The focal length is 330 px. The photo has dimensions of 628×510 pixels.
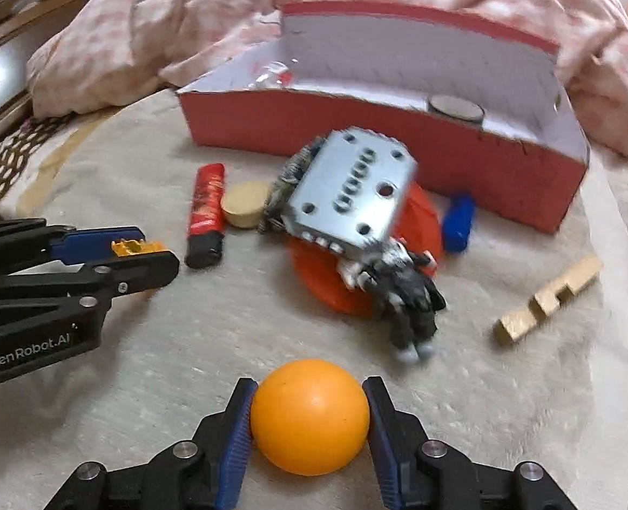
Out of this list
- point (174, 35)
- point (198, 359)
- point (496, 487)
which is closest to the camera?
point (496, 487)

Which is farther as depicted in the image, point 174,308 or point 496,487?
point 174,308

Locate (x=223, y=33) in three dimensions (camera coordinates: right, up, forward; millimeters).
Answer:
(-106, 272, 326)

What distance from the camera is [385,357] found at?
0.127 meters

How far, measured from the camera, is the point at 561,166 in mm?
131

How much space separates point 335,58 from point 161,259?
277 millimetres

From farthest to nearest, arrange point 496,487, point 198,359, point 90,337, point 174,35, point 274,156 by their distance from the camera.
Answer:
point 174,35, point 274,156, point 198,359, point 90,337, point 496,487

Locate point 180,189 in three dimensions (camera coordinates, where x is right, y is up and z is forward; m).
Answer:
(-0.092, 0.048, 0.216)

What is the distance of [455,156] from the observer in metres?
0.162

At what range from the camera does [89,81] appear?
14.07 inches

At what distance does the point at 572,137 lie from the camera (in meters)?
0.158

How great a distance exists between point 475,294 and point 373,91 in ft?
0.757

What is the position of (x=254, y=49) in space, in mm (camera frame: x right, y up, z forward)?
(-57, 205, 279)

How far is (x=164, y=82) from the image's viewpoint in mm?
392

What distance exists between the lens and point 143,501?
4.7 centimetres

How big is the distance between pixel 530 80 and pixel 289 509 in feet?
1.144

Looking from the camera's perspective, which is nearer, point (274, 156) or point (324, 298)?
point (324, 298)

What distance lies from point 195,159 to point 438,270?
0.192 m

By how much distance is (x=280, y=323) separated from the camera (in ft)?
0.465

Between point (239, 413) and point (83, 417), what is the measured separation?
9.9 cm

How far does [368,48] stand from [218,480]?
349mm

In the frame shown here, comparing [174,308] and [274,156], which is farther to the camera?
[274,156]

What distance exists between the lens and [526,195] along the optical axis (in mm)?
154
